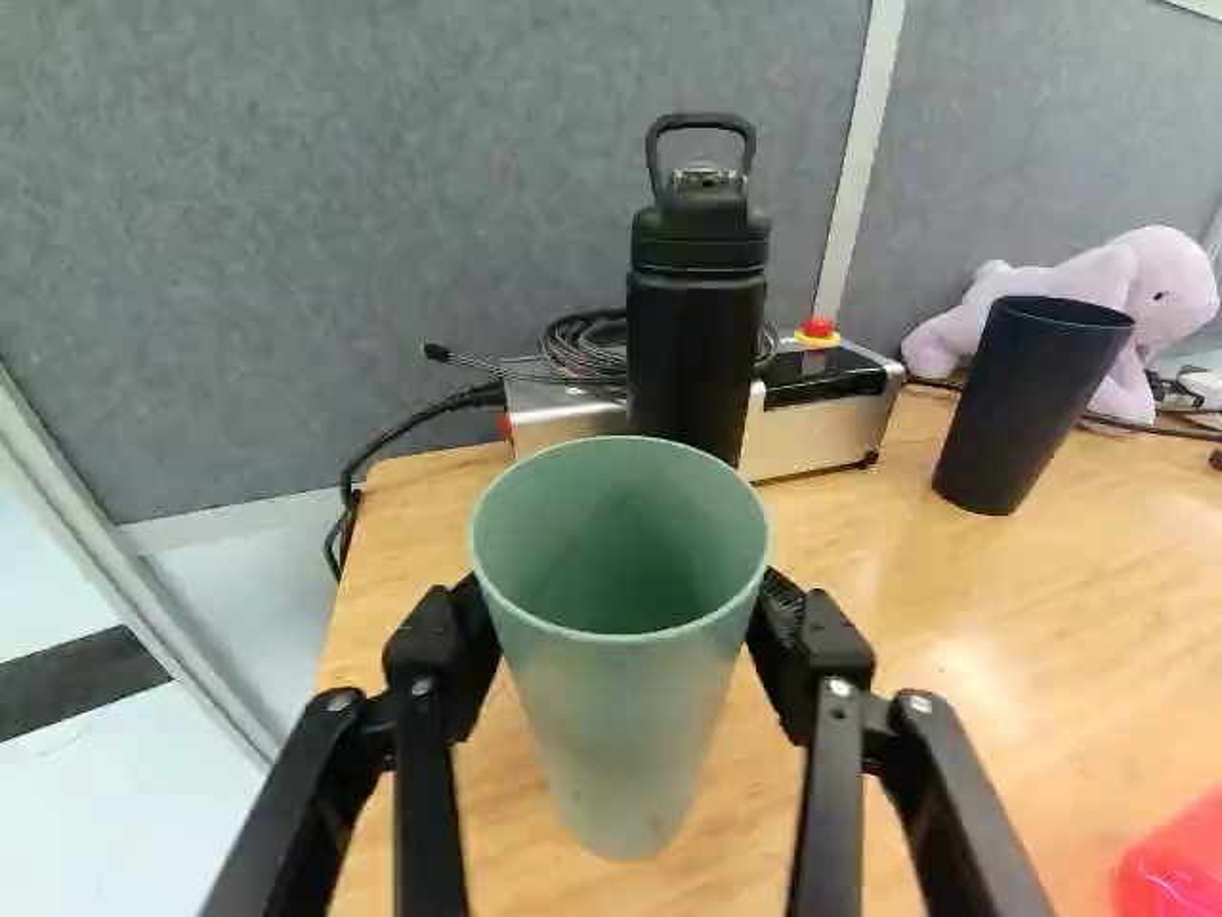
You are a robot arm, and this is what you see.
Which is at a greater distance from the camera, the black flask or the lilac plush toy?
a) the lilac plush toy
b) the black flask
a) the lilac plush toy
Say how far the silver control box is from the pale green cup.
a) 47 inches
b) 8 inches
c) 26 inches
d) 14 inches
d) 14 inches
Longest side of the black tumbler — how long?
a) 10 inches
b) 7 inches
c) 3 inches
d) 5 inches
b) 7 inches
